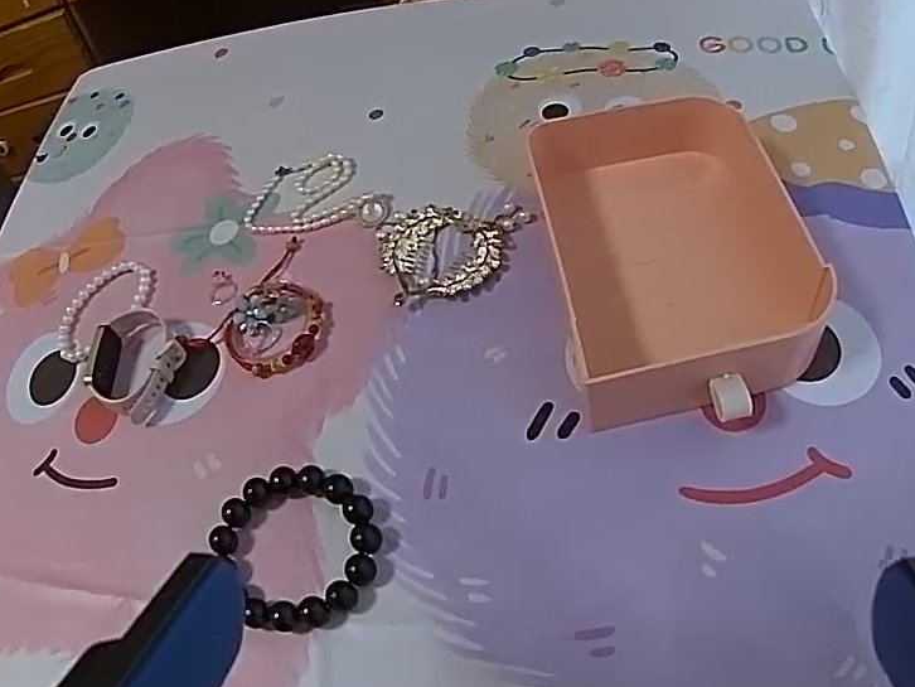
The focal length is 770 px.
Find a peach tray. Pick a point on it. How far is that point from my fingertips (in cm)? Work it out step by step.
Where the fingertips would meet: at (565, 550), depth: about 12.9 cm
Peach tray: at (697, 286), depth: about 41.7 cm
Forward = object depth - fingertip depth = 41.7 - 12.9 = 28.8 cm
Right of the fingertips: about 7.5 cm
Down from the fingertips: about -6.5 cm
Total distance = sqrt(forward^2 + right^2 + down^2) = sqrt(28.8^2 + 7.5^2 + (-6.5)^2) = 30.5 cm
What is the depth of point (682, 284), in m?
0.419
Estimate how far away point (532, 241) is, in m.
0.445
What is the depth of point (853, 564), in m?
0.330
